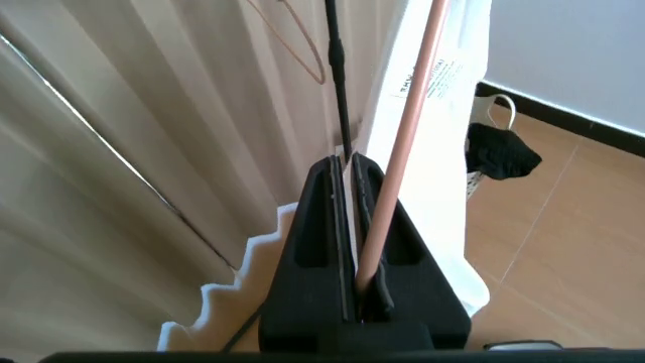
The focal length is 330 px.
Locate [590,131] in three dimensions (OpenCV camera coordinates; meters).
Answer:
(1.162, -0.208, 1.405)

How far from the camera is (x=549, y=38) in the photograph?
1.291 m

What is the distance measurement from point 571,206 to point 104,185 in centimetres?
154.4

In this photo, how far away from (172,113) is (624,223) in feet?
5.056

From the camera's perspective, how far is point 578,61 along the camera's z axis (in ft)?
4.182

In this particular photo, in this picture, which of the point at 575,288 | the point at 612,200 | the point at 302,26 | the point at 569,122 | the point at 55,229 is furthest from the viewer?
the point at 569,122

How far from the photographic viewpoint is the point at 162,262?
0.979 metres

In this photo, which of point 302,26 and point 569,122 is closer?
point 302,26

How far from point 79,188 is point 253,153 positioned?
0.512 m

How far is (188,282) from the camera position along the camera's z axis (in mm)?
1112

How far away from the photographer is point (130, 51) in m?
0.642

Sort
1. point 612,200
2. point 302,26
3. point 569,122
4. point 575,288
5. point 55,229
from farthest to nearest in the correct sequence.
point 569,122
point 612,200
point 575,288
point 302,26
point 55,229

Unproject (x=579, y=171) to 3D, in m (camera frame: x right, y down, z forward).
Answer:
(1.072, -0.034, 1.346)

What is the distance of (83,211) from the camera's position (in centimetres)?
72.5

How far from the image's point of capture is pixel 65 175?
0.674 meters

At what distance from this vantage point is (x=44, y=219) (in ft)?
2.145

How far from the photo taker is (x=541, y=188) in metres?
1.328

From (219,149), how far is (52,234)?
1.348 feet

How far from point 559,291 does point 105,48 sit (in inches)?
56.31

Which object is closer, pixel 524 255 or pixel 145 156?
pixel 145 156

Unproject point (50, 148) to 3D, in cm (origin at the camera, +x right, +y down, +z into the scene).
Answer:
(-50.8, -6.0, 62.5)

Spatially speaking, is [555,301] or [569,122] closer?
[555,301]

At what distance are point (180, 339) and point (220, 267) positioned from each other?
31.7cm
